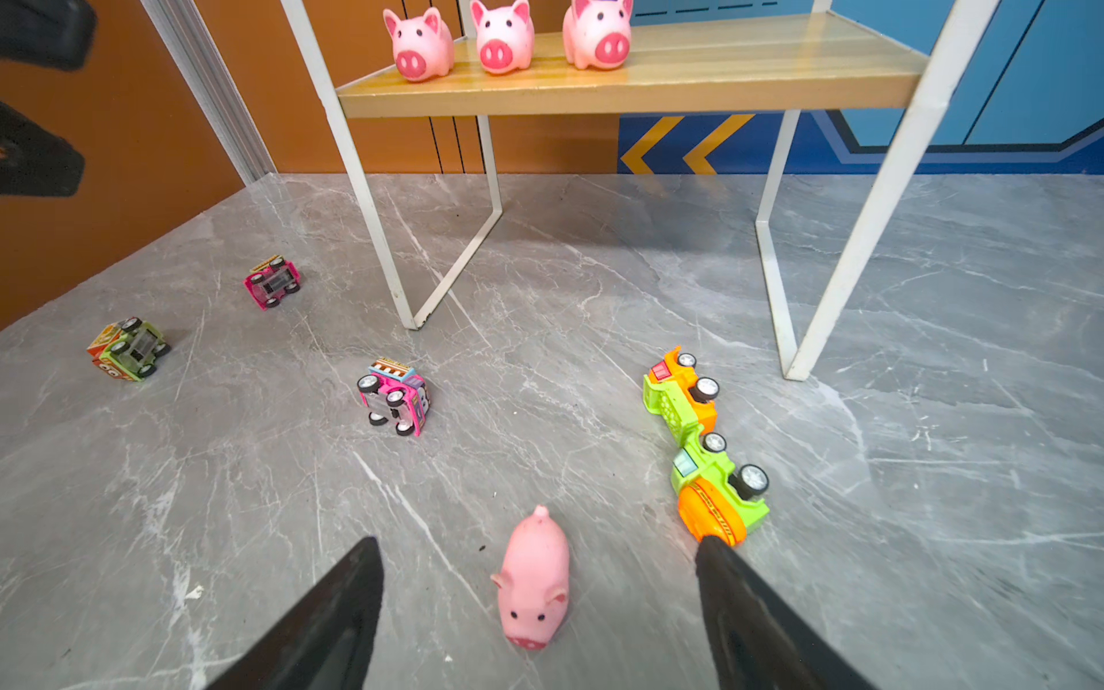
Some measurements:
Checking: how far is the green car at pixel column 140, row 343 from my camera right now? 31.2 centimeters.
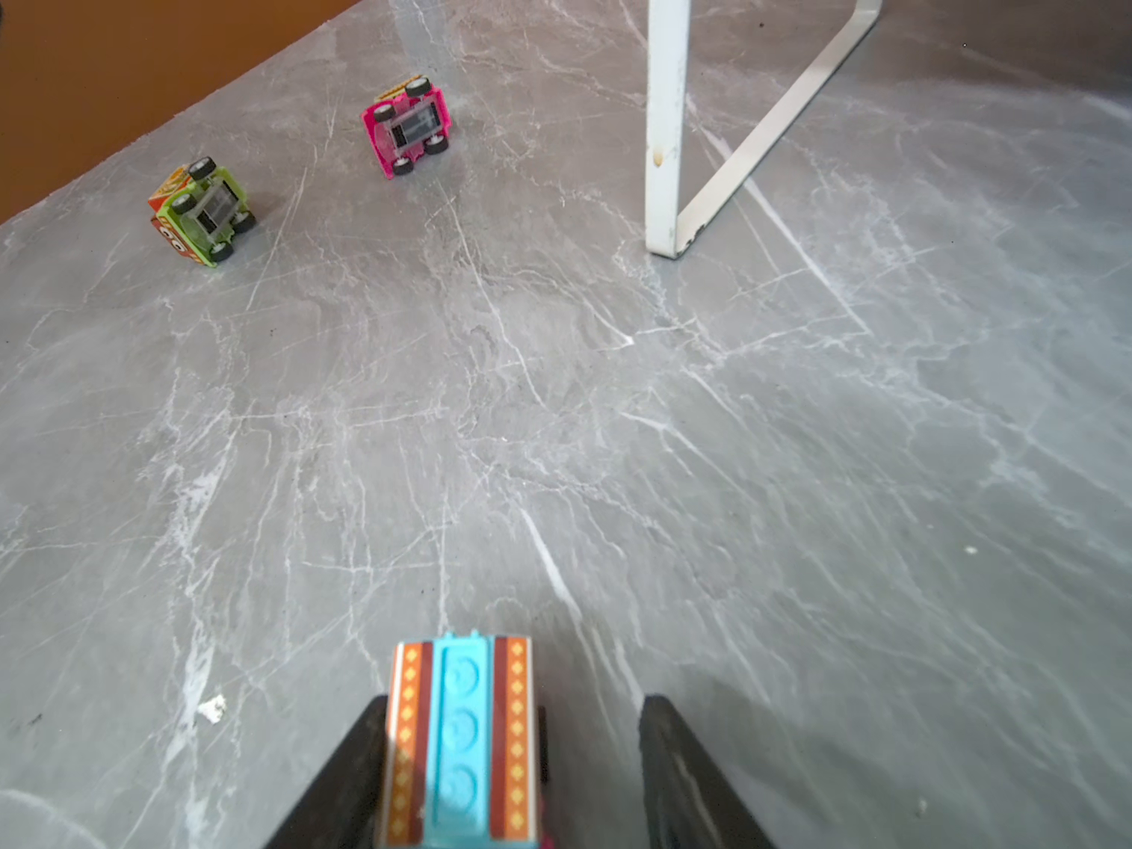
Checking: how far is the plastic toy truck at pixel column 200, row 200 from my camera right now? 24.5 centimeters.
